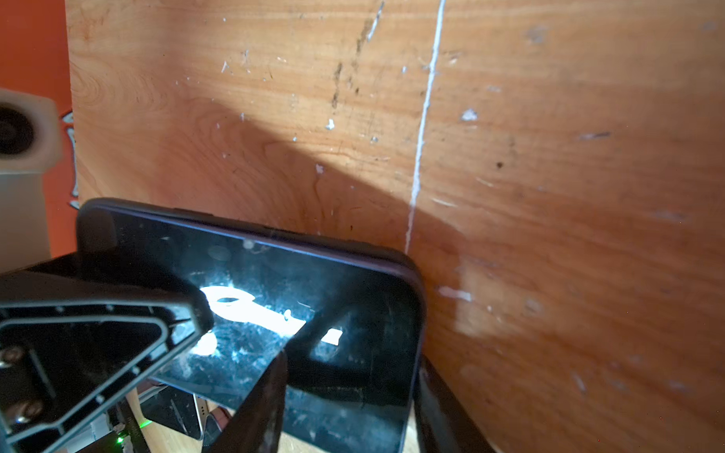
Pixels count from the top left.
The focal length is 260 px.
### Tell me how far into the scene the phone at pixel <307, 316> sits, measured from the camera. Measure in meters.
About 0.096 meters.

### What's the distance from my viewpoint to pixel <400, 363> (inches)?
About 3.5 inches.

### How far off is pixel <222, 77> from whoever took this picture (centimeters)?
About 14.9 centimeters.

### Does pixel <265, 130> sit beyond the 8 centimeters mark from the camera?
Yes.

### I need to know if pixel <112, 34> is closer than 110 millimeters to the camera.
No.

